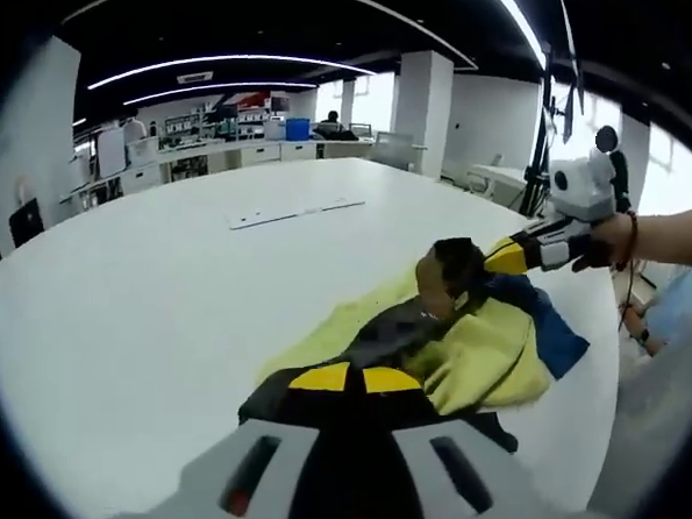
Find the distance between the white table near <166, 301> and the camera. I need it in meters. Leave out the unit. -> 0.22
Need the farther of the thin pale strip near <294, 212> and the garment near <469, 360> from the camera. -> thin pale strip
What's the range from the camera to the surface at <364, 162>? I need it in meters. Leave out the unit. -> 1.09
